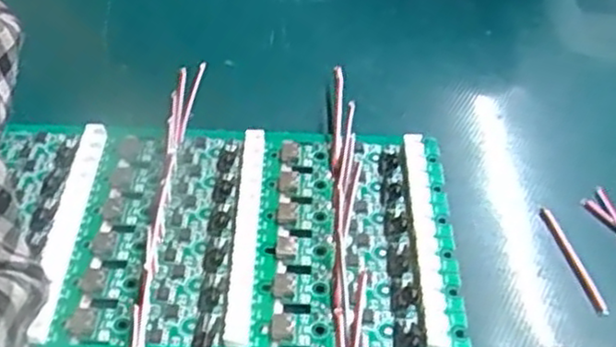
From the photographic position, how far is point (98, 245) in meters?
0.254

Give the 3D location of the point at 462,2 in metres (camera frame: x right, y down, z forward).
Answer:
(0.080, -0.088, 0.374)

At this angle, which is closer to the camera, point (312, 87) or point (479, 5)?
point (312, 87)

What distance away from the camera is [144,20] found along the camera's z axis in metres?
0.363

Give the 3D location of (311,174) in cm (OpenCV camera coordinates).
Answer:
(0.1, 0.1, 27.9)

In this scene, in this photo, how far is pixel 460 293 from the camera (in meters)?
0.242

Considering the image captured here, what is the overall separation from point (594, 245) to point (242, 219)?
0.127 m

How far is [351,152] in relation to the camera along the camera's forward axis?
0.932 feet

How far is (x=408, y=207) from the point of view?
26.5 centimetres

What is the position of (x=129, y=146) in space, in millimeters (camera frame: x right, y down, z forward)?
(-71, -11, 291)

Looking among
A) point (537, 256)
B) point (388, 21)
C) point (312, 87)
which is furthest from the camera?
point (388, 21)

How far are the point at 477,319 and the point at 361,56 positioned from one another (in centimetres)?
14.7

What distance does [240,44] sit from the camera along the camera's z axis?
1.131 ft

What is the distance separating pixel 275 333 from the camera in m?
0.230

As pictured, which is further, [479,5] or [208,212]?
[479,5]

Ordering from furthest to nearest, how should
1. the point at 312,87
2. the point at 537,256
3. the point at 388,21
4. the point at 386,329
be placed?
the point at 388,21 > the point at 312,87 > the point at 537,256 > the point at 386,329

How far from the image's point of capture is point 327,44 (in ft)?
1.118

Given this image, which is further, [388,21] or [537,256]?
[388,21]

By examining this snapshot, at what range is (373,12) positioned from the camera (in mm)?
370

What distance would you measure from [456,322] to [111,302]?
11.3 cm

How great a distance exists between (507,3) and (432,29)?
0.129ft

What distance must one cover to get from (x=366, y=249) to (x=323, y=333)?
38 mm

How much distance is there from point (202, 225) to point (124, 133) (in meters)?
0.061
